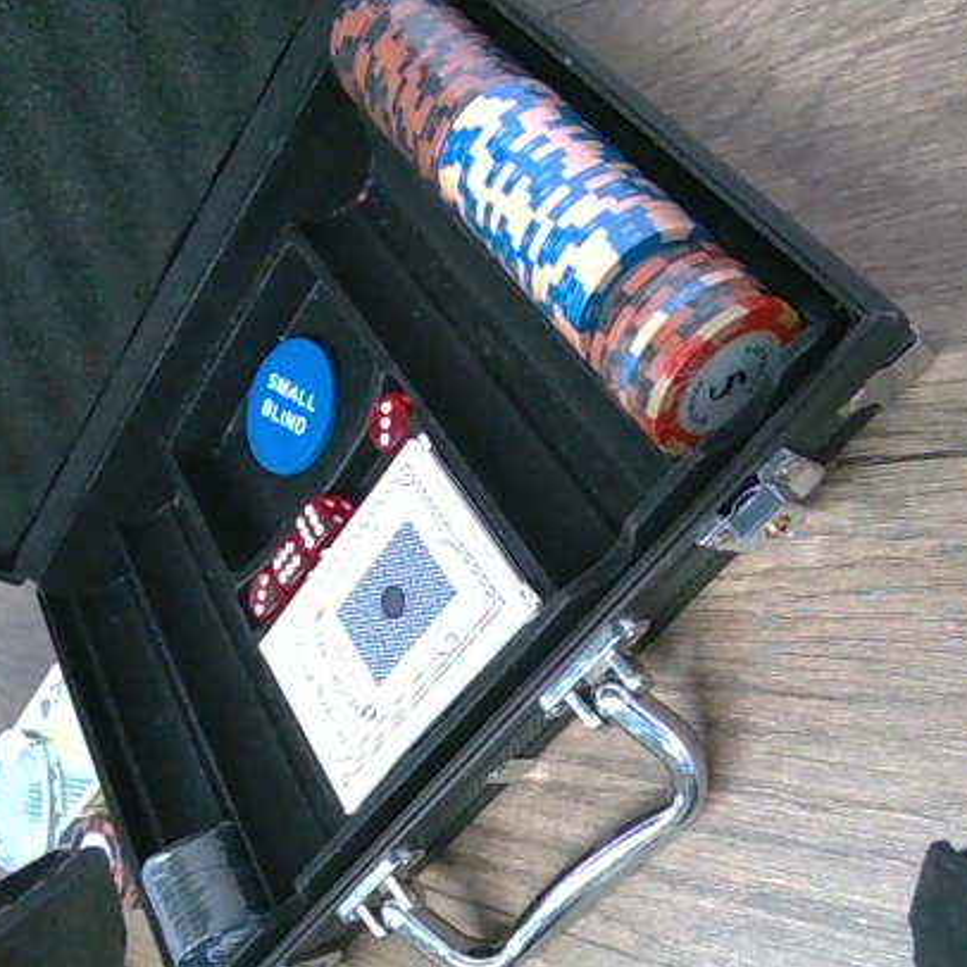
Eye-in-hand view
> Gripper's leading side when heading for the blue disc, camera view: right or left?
left
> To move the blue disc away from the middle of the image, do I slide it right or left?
left
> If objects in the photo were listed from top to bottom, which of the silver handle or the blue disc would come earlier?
the blue disc
